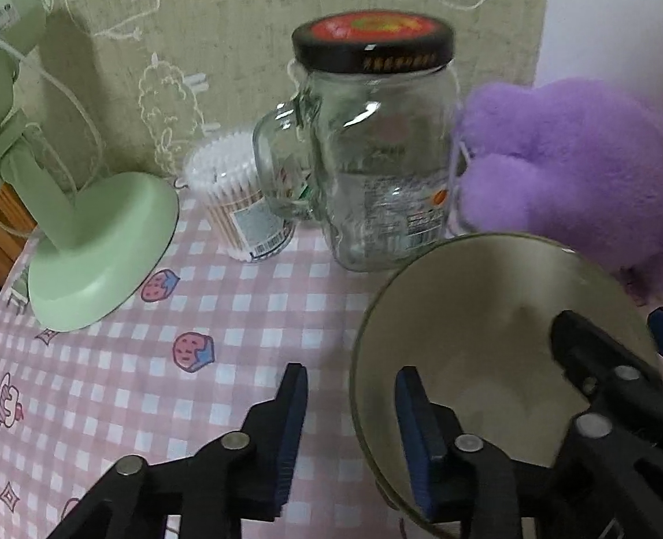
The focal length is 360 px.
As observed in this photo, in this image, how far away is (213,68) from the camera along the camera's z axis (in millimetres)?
229

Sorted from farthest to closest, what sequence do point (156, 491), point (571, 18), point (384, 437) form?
point (571, 18) > point (384, 437) > point (156, 491)

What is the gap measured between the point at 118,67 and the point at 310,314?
0.856ft

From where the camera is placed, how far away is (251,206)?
201mm

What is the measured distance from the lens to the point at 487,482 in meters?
0.058

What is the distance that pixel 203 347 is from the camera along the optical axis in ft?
0.664

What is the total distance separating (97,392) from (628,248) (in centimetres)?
35.3

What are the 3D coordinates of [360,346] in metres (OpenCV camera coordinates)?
(0.010, 0.026, 0.118)

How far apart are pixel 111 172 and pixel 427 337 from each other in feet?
1.159

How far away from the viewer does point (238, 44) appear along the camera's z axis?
213 mm

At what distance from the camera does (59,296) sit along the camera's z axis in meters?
0.222

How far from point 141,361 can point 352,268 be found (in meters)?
0.149

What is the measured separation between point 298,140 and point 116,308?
0.586ft

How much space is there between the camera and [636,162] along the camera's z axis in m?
0.141

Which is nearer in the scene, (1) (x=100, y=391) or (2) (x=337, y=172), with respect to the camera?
(2) (x=337, y=172)

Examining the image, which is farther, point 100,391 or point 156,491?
point 100,391

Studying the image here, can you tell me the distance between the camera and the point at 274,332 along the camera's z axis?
20.3 cm

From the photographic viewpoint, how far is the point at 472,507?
5.5 centimetres

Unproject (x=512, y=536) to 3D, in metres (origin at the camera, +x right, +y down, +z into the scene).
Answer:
(0.032, 0.047, 0.044)

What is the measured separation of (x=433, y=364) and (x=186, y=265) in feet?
0.606

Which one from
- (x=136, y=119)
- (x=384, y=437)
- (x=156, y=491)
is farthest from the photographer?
(x=136, y=119)

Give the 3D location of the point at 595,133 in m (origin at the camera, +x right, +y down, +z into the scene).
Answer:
(0.151, -0.081, 0.154)

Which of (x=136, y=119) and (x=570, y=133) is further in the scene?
(x=136, y=119)
